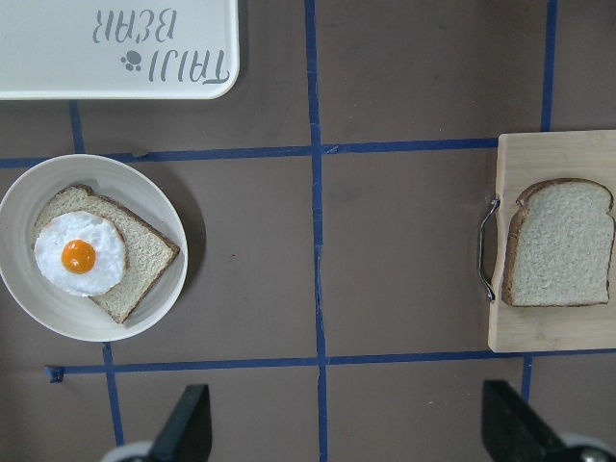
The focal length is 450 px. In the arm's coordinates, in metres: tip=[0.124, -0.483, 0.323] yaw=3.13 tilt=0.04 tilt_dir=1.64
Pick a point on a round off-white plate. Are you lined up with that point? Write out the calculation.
Round off-white plate: pixel (73, 317)
Where the gripper would land: (320, 240)
Gap right in the picture ≈ -0.270 m
Gap up in the picture ≈ -0.076 m
Picture right, in the arm's axes = (cos(yaw), sin(yaw)) = (cos(3.13), sin(3.13)) = (-1.000, 0.012)
Picture up, in the arm's axes = (-sin(yaw), cos(yaw)) = (-0.012, -1.000)
Move = gap right · picture right + gap up · picture up = -0.270 · (-1.000, 0.012) + (-0.076) · (-0.012, -1.000) = (0.271, 0.073) m
Goal = tip + move = (0.124, -0.483) + (0.271, 0.073) = (0.395, -0.410) m
Distance to move = √(0.271² + 0.073²) = 0.281 m
Lined up (within 0.02 m)? 0.281 ≥ 0.02, so no
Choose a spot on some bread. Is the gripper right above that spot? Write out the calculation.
Bread: pixel (561, 228)
Where the gripper would land: (320, 240)
Gap right in the picture ≈ 0.247 m
Gap up in the picture ≈ 0.010 m
Picture right, in the arm's axes = (cos(yaw), sin(yaw)) = (cos(3.13), sin(3.13)) = (-1.000, 0.012)
Picture up, in the arm's axes = (-sin(yaw), cos(yaw)) = (-0.012, -1.000)
Move = gap right · picture right + gap up · picture up = 0.247 · (-1.000, 0.012) + 0.010 · (-0.012, -1.000) = (-0.247, -0.007) m
Goal = tip + move = (0.124, -0.483) + (-0.247, -0.007) = (-0.123, -0.490) m
Distance to move = √((-0.247)² + (-0.007)²) = 0.247 m
Lined up (within 0.02 m)? 0.247 ≥ 0.02, so no
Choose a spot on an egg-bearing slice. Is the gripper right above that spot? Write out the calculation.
Egg-bearing slice: pixel (80, 252)
Where the gripper would land: (320, 240)
Gap right in the picture ≈ -0.246 m
Gap up in the picture ≈ -0.001 m
Picture right, in the arm's axes = (cos(yaw), sin(yaw)) = (cos(3.13), sin(3.13)) = (-1.000, 0.012)
Picture up, in the arm's axes = (-sin(yaw), cos(yaw)) = (-0.012, -1.000)
Move = gap right · picture right + gap up · picture up = -0.246 · (-1.000, 0.012) + (-0.001) · (-0.012, -1.000) = (0.246, -0.002) m
Goal = tip + move = (0.124, -0.483) + (0.246, -0.002) = (0.370, -0.485) m
Distance to move = √(0.246² + (-0.002)²) = 0.246 m
Lined up (within 0.02 m)? 0.246 ≥ 0.02, so no
